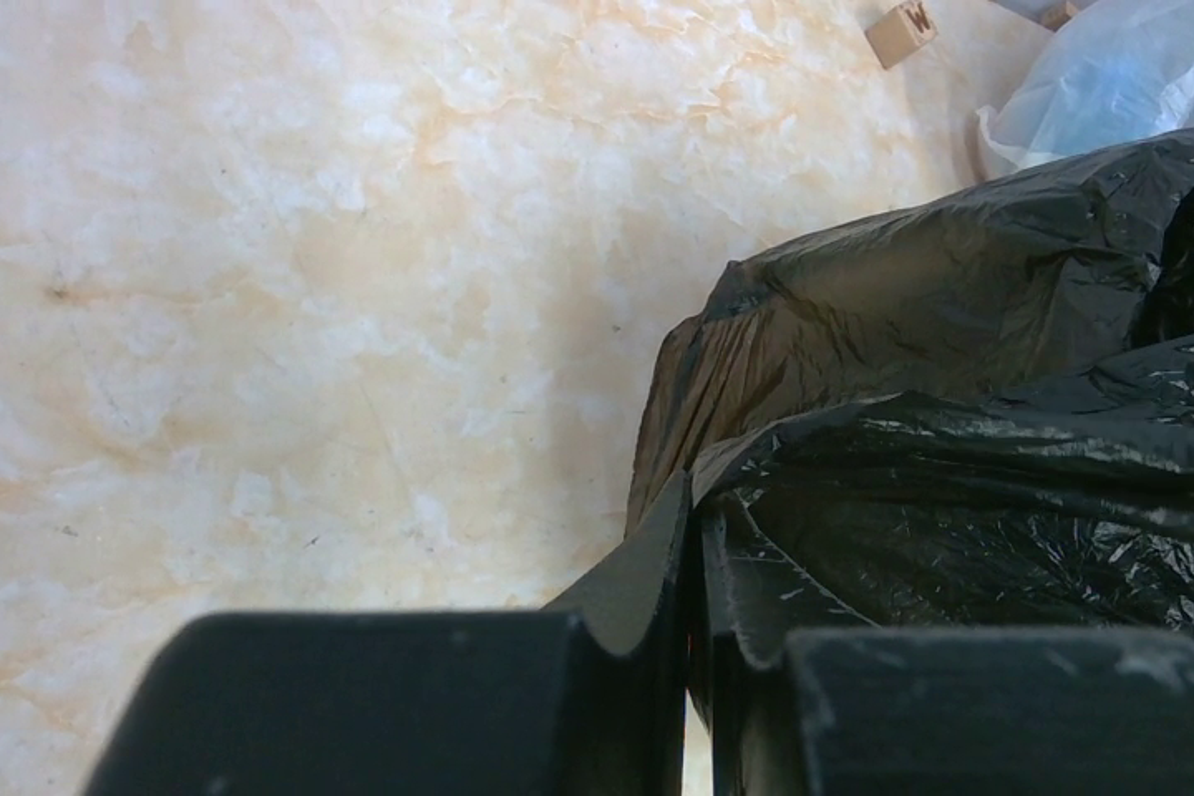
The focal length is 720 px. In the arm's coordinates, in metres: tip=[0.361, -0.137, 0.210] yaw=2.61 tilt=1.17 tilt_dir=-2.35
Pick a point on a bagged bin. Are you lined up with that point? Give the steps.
Bagged bin: pixel (1025, 393)
Spot straight below the gripper: (472, 531)
Gap right in the image ≈ 0.049 m
Gap up in the image ≈ 0.018 m
Image right, in the arm's axes = (cos(yaw), sin(yaw)) = (cos(2.61), sin(2.61)) = (-0.862, 0.507)
Image up, in the arm's axes = (-sin(yaw), cos(yaw)) = (-0.507, -0.862)
Move = gap right * image right + gap up * image up = 0.049 * (-0.862, 0.507) + 0.018 * (-0.507, -0.862) = (-0.051, 0.009) m
Goal = tip + move = (0.361, -0.137) + (-0.051, 0.009) = (0.310, -0.128) m
Distance to move = sqrt((-0.051)^2 + 0.009^2) = 0.052 m
Lined up (within 0.02 m)? 0.052 >= 0.02, so no
